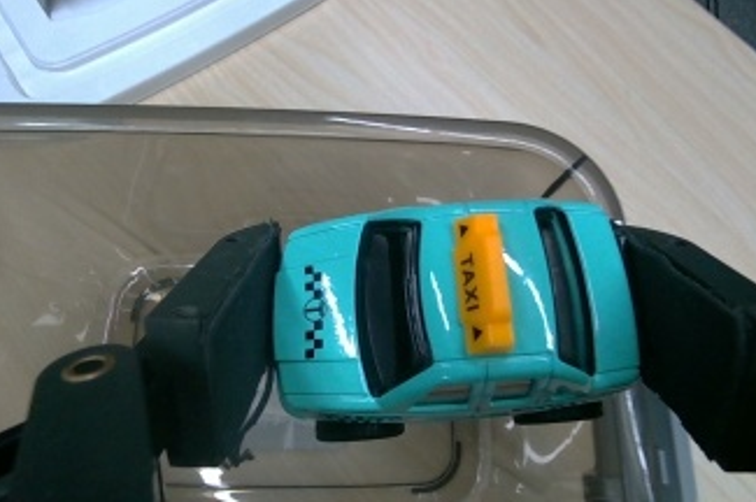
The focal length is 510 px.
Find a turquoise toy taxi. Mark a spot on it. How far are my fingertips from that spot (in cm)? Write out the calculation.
Where the fingertips would meet: at (443, 261), depth ≈ 11.2 cm
Turquoise toy taxi: at (454, 312), depth ≈ 7.1 cm
Forward = object depth - fingertip depth = 7.1 - 11.2 = -4.1 cm
Right of the fingertips ≈ -0.2 cm
Down from the fingertips ≈ 0.4 cm
Distance = sqrt(forward^2 + right^2 + down^2) = sqrt((-4.1)^2 + (-0.2)^2 + 0.4^2) = 4.1 cm
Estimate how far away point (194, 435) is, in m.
0.064
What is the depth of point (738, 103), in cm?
33.1
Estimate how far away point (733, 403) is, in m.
0.063
